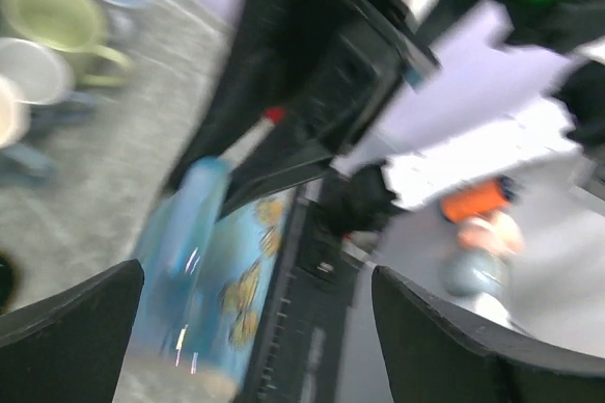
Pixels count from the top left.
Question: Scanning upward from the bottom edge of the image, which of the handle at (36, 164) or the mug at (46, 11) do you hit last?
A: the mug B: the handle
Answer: A

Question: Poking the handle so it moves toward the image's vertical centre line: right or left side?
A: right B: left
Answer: B

